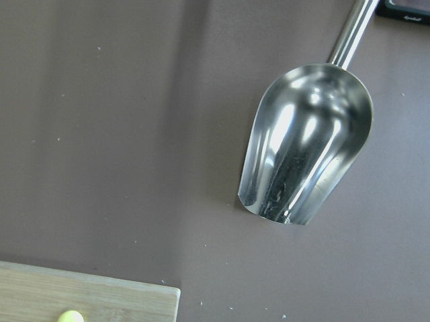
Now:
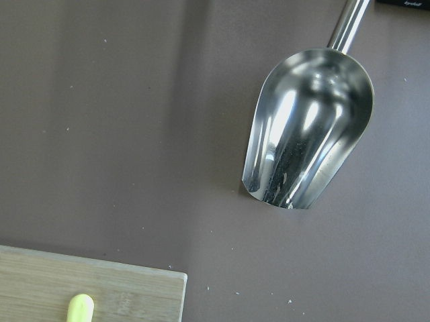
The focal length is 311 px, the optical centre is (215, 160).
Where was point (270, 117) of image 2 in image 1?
[268, 130]
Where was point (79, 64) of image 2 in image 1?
[72, 71]
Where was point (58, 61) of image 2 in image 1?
[49, 67]
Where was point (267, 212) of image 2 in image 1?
[262, 227]
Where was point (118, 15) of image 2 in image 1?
[113, 22]
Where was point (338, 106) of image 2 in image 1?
[336, 121]
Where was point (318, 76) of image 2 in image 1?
[317, 90]
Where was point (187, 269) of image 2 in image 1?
[180, 284]
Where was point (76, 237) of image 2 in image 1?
[66, 250]
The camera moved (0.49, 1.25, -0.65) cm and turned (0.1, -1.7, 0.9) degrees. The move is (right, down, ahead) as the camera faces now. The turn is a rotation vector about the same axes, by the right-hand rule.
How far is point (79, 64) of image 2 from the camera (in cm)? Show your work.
Match in image 1: (72, 71)
Lens distortion: small
With the camera's turn undone = (72, 71) rotated by (-0.1, 1.7, -0.9) degrees = (82, 75)
Shift in y = 75 - 64 = 11 px
Pixels from centre = 75 - 160 = -85 px
Depth = (focal length × move down - pixels from centre × move ahead) / shift = (311 × 1.25 - (-85) × (-0.65)) / 11 = (388.75 - 55.25) / 11 = 333.5 / 11 = 30.3 cm
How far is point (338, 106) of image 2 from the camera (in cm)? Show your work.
Match in image 1: (336, 121)
Lens distortion: small
With the camera's turn undone = (336, 121) rotated by (-0.1, 1.7, -0.9) degrees = (346, 119)
Shift in y = 119 - 106 = 13 px
Pixels from centre = 119 - 160 = -41 px
Depth = (focal length × move down - pixels from centre × move ahead) / shift = (311 × 1.25 - (-41) × (-0.65)) / 13 = (388.75 - 26.65) / 13 = 362.1 / 13 = 27.9 cm
